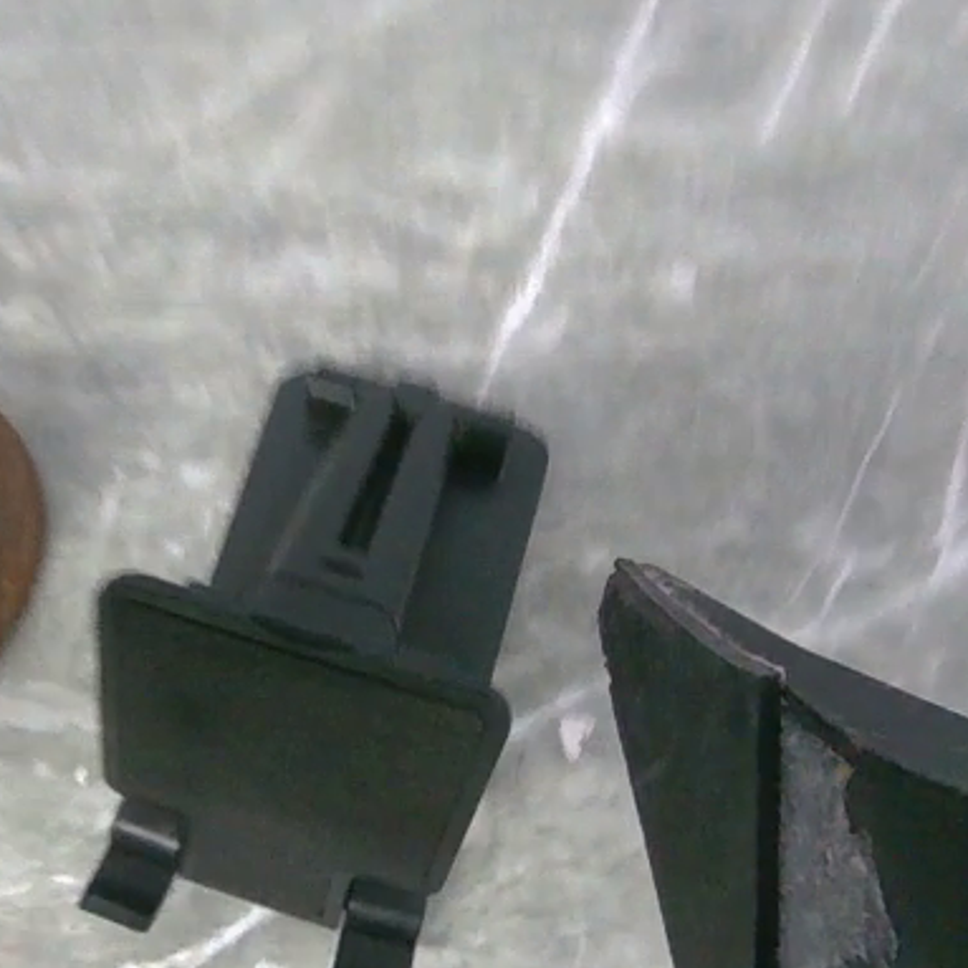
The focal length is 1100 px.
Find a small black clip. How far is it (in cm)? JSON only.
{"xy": [294, 676], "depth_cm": 17.4}
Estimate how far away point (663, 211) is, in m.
0.30
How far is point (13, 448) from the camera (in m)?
0.28
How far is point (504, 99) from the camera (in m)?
0.31
